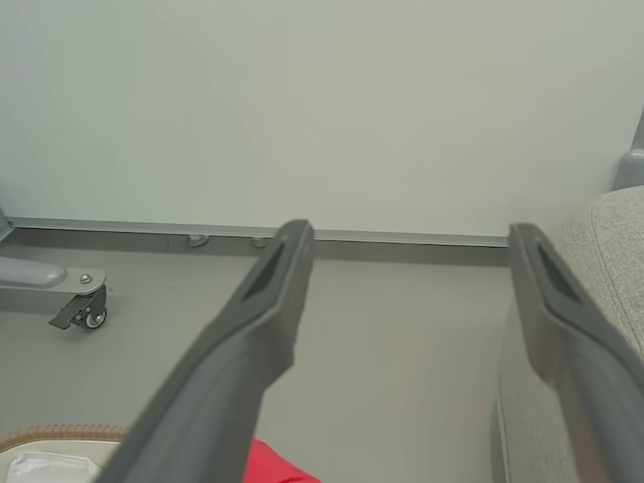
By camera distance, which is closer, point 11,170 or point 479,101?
point 479,101

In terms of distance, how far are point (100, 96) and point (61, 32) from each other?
8.8 centimetres

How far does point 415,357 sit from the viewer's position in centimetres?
65.3

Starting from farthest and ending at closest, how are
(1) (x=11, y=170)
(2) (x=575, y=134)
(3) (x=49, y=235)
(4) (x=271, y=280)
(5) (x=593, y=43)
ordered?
1. (3) (x=49, y=235)
2. (1) (x=11, y=170)
3. (2) (x=575, y=134)
4. (5) (x=593, y=43)
5. (4) (x=271, y=280)

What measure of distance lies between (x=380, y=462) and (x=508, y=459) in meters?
0.183

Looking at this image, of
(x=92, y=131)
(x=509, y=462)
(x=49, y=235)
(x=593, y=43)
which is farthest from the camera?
(x=49, y=235)

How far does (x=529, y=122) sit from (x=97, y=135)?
1.927 feet

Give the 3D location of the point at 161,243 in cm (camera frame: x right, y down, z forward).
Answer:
(-27.1, 0.1, 88.9)

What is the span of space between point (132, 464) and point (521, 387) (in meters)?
0.363

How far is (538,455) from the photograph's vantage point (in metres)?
0.318

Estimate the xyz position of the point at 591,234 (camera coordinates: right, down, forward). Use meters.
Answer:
(0.200, -0.004, 0.342)

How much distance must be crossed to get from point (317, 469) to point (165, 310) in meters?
0.339

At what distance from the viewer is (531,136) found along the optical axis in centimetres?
59.6

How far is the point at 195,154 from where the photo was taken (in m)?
0.705

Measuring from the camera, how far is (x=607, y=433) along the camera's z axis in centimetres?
6.3

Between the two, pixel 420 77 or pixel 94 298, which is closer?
pixel 420 77

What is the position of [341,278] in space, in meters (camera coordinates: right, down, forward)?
(0.033, 0.057, 0.779)

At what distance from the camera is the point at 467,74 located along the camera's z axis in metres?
0.562

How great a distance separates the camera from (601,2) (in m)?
0.482

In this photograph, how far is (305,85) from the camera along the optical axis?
610 mm

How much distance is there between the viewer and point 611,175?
2.001 feet

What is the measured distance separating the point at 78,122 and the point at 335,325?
17.76 inches

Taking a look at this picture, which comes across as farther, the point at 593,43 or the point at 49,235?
the point at 49,235
